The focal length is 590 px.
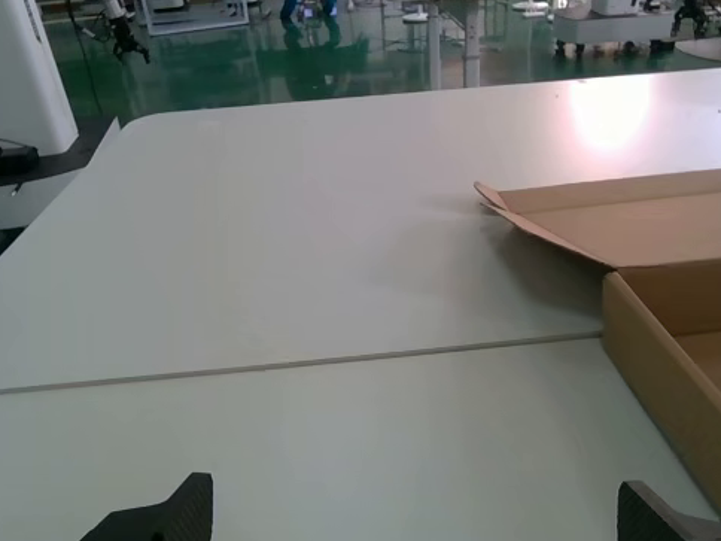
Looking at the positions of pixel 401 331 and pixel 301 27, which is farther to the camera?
pixel 301 27

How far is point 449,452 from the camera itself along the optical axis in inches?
11.98

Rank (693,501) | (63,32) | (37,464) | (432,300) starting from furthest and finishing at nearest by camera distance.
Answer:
(63,32)
(432,300)
(37,464)
(693,501)

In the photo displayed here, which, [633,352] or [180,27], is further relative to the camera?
[180,27]

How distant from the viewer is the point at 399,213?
534 millimetres

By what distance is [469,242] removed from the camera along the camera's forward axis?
1.581 ft

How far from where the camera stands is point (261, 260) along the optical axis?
19.11 inches

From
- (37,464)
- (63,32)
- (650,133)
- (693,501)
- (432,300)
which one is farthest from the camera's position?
(63,32)

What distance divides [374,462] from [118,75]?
13.807 ft

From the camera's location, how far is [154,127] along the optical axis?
2.645 ft

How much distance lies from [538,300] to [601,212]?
0.129m

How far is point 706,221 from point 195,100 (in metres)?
3.327

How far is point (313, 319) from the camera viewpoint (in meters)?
0.412

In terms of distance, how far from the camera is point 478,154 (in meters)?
0.644

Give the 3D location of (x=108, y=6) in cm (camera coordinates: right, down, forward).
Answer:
(-122.7, -128.2, 280.3)

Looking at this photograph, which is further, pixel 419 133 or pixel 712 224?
pixel 419 133

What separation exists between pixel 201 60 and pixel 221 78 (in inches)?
22.40

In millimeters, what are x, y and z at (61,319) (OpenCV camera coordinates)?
(-218, 36, 435)

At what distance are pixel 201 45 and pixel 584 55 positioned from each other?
114.16 inches

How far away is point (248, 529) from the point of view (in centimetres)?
27.7

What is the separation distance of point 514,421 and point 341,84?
11.189 feet

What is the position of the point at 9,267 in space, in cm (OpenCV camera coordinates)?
(-29.9, -0.3, 50.5)

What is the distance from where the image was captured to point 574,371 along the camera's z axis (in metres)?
0.343
